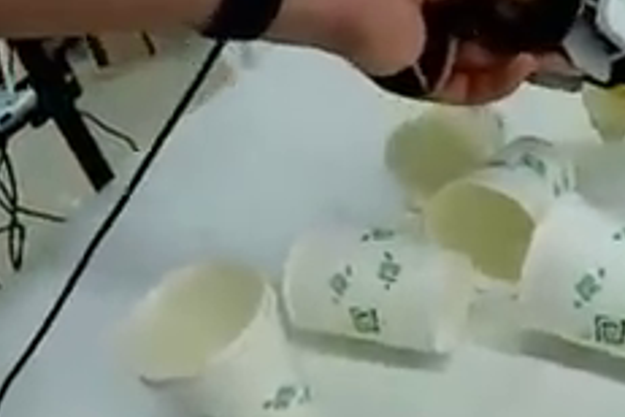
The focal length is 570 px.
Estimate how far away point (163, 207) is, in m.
0.526
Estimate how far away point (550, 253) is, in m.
0.248
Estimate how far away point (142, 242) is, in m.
0.485
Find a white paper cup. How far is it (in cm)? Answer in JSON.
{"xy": [439, 142], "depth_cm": 36.2}
